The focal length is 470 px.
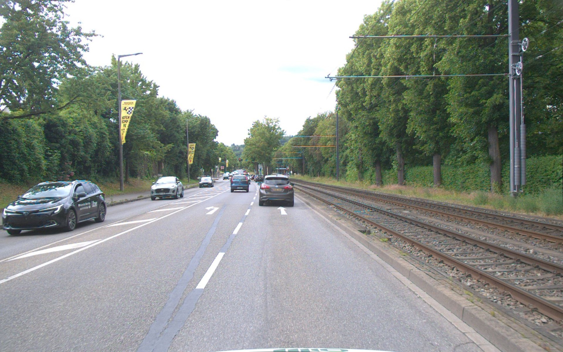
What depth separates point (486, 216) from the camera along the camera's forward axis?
18291mm

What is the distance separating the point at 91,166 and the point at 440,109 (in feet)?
84.9

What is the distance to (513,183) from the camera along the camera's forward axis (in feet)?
72.5

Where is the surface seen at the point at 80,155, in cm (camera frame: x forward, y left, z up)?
(3341, 1451, 117)

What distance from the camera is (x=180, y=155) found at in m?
73.9

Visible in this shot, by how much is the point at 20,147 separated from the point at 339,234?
21.4 meters

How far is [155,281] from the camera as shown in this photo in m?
6.78

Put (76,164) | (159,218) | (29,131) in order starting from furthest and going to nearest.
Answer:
1. (76,164)
2. (29,131)
3. (159,218)

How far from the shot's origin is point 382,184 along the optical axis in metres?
49.3

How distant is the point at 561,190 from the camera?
697 inches

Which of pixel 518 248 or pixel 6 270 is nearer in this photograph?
pixel 6 270

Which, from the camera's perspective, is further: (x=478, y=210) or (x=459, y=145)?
(x=459, y=145)

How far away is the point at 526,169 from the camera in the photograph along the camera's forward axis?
23015mm

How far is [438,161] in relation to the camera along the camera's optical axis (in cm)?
3326

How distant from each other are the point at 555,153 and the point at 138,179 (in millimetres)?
43683

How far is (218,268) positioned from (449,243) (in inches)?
255

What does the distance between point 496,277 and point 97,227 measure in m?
11.6

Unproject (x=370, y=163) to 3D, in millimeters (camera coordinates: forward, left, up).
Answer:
(49351, -8758, 932)

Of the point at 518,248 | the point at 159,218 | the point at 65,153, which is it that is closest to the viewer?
the point at 518,248

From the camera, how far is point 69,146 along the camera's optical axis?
30906 mm

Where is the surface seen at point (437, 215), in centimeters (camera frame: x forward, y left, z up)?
(1852, -592, -158)

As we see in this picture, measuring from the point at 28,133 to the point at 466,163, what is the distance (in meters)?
26.6

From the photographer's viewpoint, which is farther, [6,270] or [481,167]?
[481,167]
